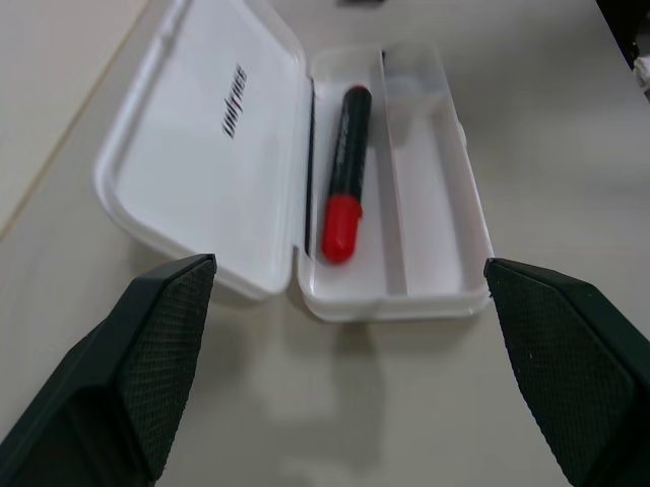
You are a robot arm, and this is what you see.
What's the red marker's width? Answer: Close to 1.6 cm.
